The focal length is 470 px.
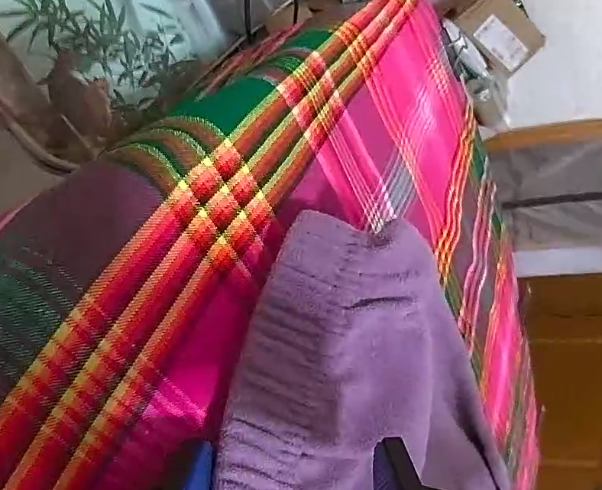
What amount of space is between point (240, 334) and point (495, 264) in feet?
1.204

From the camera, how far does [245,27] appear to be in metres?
0.367

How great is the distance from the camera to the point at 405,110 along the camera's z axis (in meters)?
0.277

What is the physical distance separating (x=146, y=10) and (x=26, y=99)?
11.7cm

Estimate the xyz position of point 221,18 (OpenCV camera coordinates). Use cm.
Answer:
(-6.2, -18.3, 34.3)

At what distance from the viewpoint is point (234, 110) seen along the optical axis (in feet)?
0.492

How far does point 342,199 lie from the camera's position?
0.641ft

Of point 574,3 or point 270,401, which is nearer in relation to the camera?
point 270,401

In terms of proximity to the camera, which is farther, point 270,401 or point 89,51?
point 89,51

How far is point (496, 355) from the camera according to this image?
41.3 cm

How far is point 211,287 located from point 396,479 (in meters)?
0.072

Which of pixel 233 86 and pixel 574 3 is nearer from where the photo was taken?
pixel 233 86

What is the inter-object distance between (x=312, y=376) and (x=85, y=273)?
7.4 centimetres

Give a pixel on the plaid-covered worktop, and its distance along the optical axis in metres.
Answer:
[35,337], 0.087 metres

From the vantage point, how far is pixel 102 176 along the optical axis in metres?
0.115

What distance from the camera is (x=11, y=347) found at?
3.26 inches

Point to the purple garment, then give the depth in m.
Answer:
(341, 381), 0.142 m

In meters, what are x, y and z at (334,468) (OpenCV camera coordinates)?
(0.011, 0.070, 0.136)

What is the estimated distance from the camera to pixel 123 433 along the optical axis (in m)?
0.099
